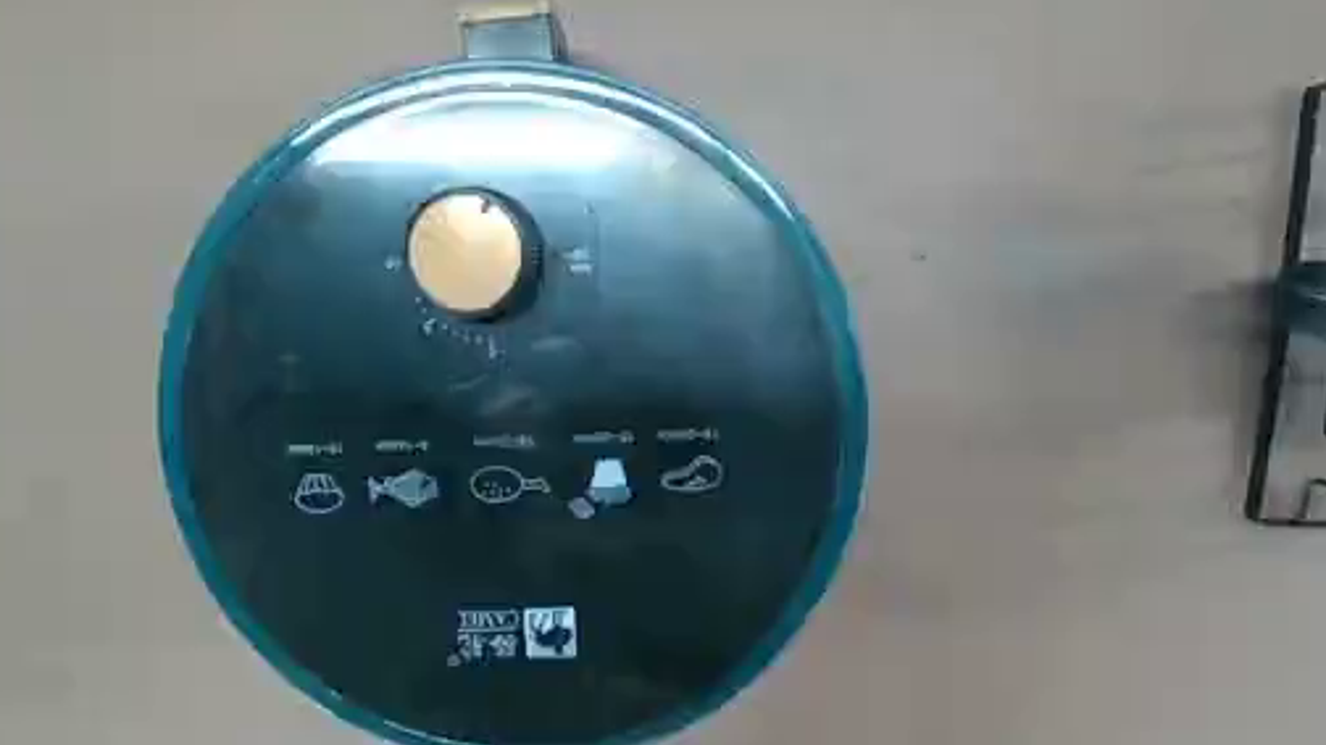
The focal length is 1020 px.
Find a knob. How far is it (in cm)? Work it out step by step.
Pixel: (472, 248)
Edges: (406, 255), (540, 255)
Size in the image = 540 − 406 = 134 px
True size ≈ 3.5 cm
Depth = focal length × true size / size in the image = 1020 × 3.5 / 134 = 26.6 cm
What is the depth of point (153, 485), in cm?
57.8
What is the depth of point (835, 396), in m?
0.292
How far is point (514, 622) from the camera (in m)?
0.310
